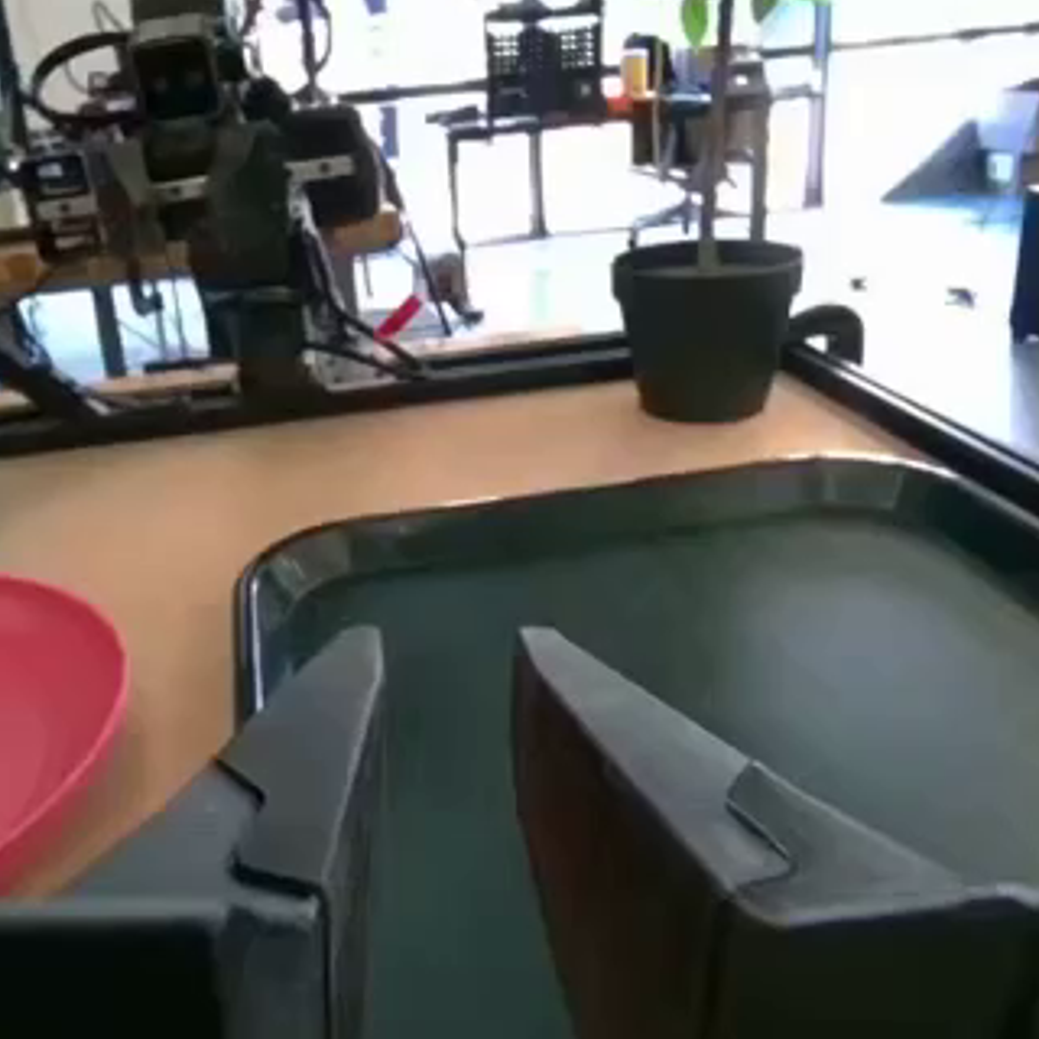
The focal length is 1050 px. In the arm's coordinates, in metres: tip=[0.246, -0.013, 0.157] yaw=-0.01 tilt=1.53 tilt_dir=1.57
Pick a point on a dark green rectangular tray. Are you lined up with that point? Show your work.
Dark green rectangular tray: pixel (1017, 709)
Where the gripper would land if lowered straight down: below the image
Offset right in the image ~ 0.209 m
Offset up in the image ~ 0.231 m
Image right, in the arm's axes = (cos(yaw), sin(yaw)) = (cos(-0.01), sin(-0.01)) = (1.000, -0.010)
Image up, in the arm's axes = (-sin(yaw), cos(yaw)) = (0.010, 1.000)
Move = offset right * image right + offset up * image up = 0.209 * (1.000, -0.010) + 0.231 * (0.010, 1.000) = (0.211, 0.229) m
New position = tip + move = (0.246, -0.013) + (0.211, 0.229) = (0.457, 0.216) m
Length of the move = sqrt(0.211**2 + 0.229**2) = 0.311 m
Lined up (within 0.02 m)? 0.311 >= 0.02, so no
